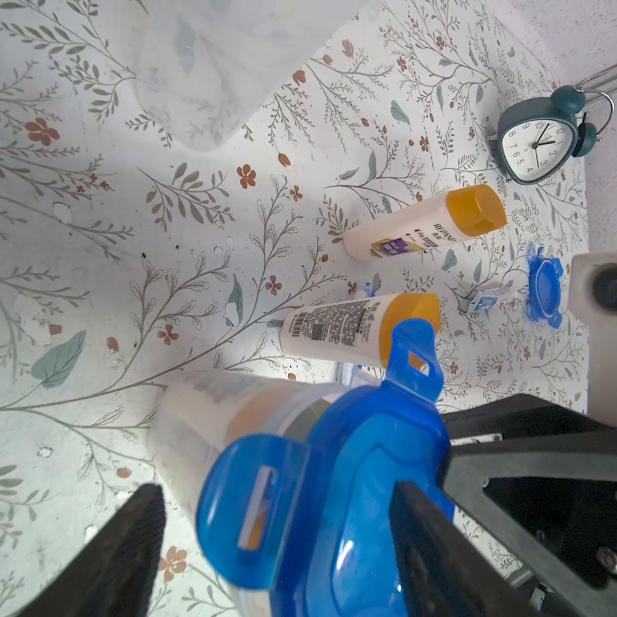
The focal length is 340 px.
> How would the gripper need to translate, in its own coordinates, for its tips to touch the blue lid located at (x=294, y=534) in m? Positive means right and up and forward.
[+0.002, -0.008, -0.004]
